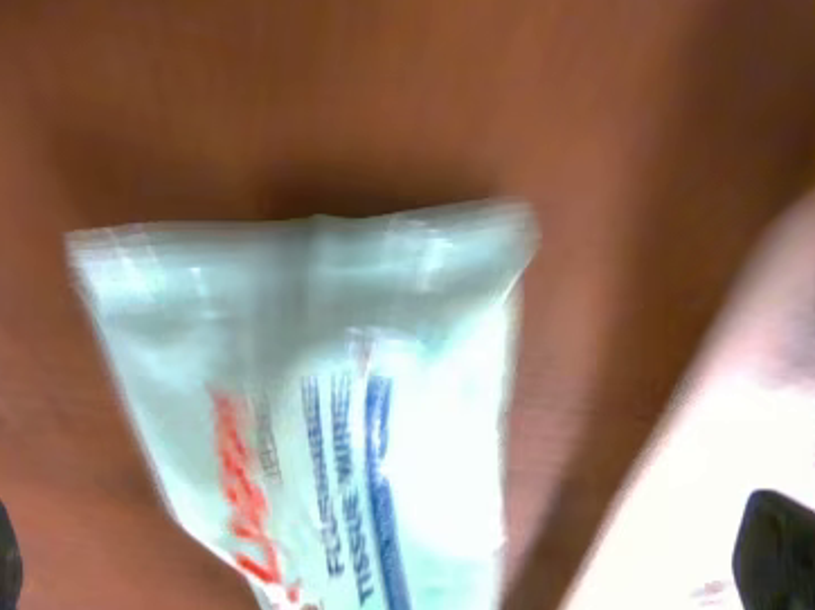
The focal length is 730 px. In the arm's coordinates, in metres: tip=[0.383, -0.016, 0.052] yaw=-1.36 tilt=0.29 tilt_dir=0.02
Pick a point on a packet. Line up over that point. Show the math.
Packet: pixel (307, 336)
Where the gripper would land: (369, 462)
Offset right in the picture ≈ -0.010 m
Offset up in the picture ≈ 0.020 m
Picture right, in the arm's axes = (cos(yaw), sin(yaw)) = (cos(-1.36), sin(-1.36)) = (0.209, -0.978)
Picture up, in the arm's axes = (-sin(yaw), cos(yaw)) = (0.978, 0.209)
Move = offset right × picture right + offset up × picture up = -0.010 × (0.209, -0.978) + 0.020 × (0.978, 0.209) = (0.017, 0.014) m
Goal = tip + move = (0.383, -0.016) + (0.017, 0.014) = (0.400, -0.002) m
Distance to move = √(0.017² + 0.014²) = 0.022 m
Already lined up (within 0.02 m)? 0.022 ≥ 0.02, so no
